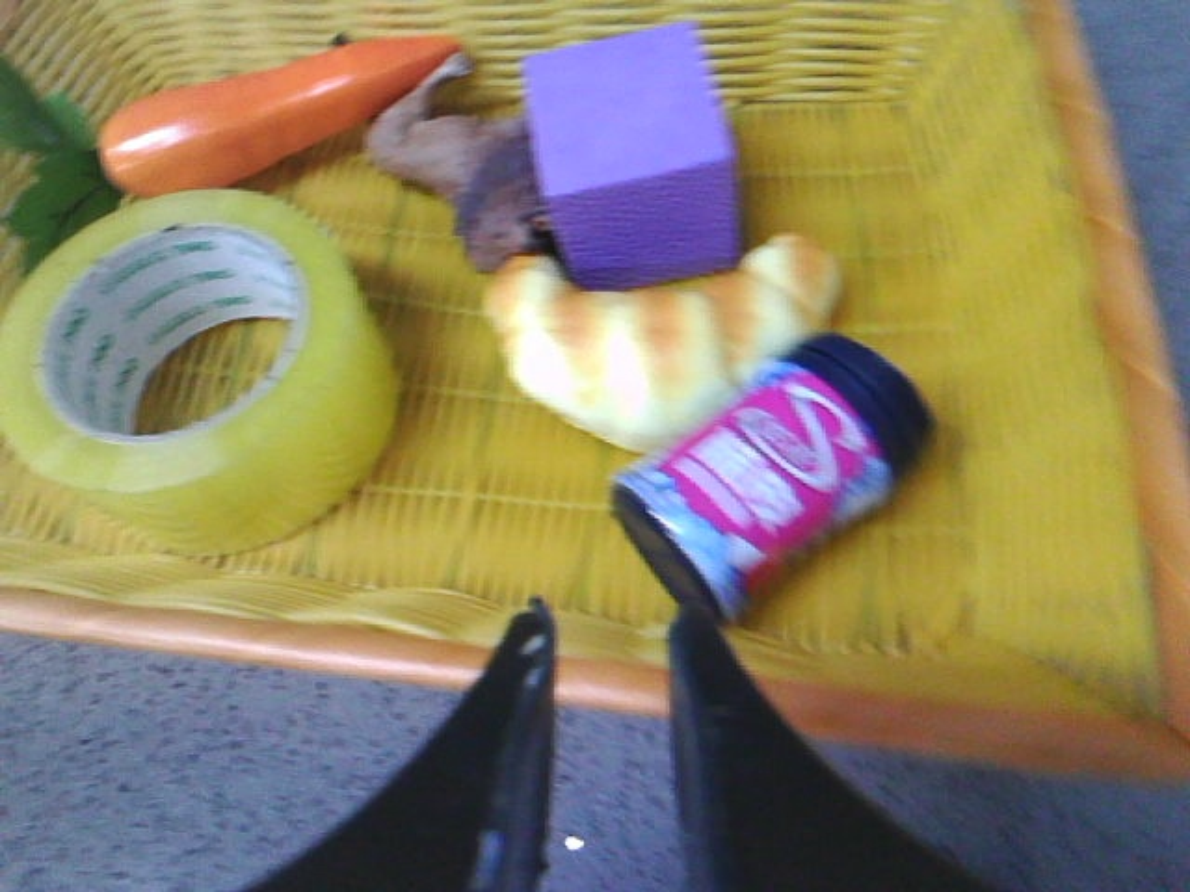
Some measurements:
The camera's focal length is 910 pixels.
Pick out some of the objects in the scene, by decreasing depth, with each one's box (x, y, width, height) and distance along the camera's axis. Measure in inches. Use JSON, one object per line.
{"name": "orange toy carrot", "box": [99, 35, 362, 162], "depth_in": 13.6}
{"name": "yellow tape roll", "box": [0, 190, 398, 364], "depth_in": 11.6}
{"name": "purple cube", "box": [524, 22, 216, 268], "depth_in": 11.2}
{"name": "toy croissant", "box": [485, 234, 355, 218], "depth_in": 10.6}
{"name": "pink and black can", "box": [612, 333, 321, 288], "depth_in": 9.4}
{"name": "yellow woven basket", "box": [0, 0, 1190, 777], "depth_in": 9.3}

